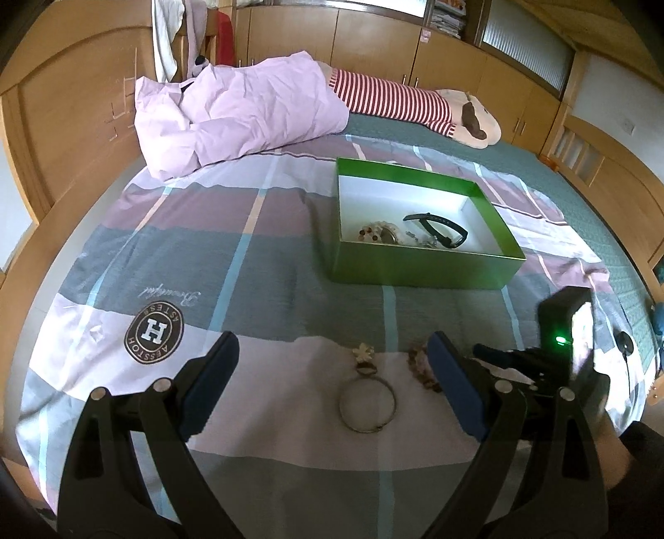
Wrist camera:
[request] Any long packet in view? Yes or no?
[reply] no
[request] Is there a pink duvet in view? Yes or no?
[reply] yes
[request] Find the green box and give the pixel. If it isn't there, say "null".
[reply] (419, 270)
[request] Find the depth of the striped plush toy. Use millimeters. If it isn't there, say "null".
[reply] 833 mm
